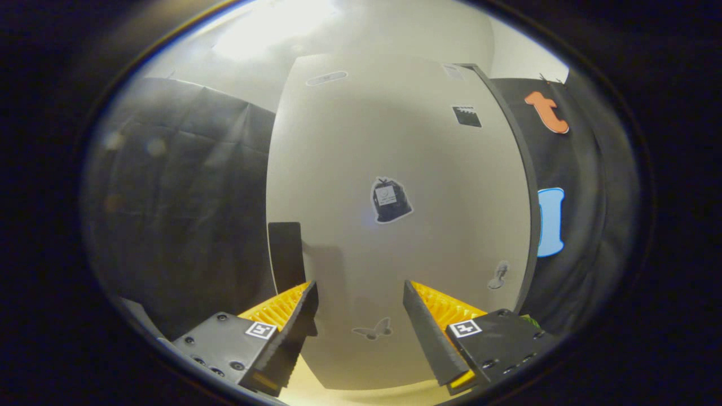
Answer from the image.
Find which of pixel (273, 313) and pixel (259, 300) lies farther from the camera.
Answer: pixel (259, 300)
